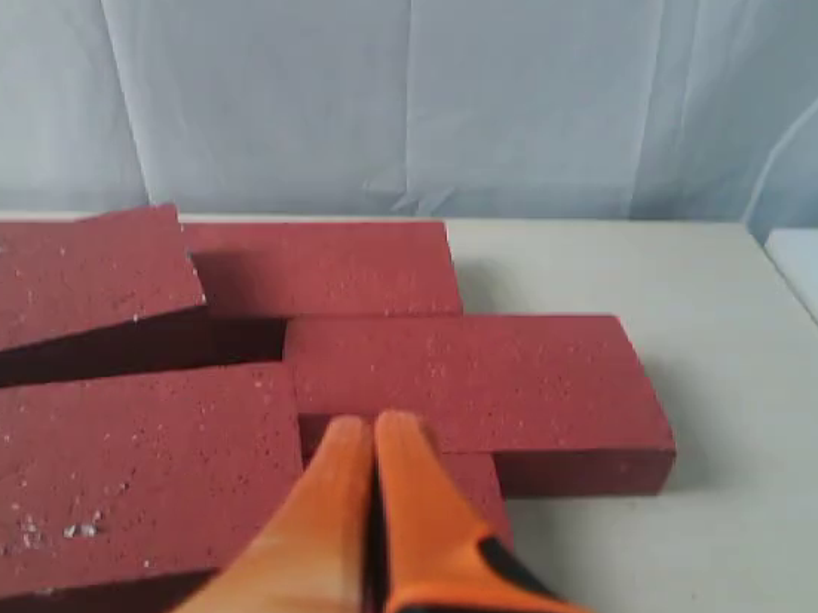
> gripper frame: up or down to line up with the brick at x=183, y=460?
down
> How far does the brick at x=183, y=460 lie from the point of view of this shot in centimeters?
35.3 cm
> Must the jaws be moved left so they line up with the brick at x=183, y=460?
yes
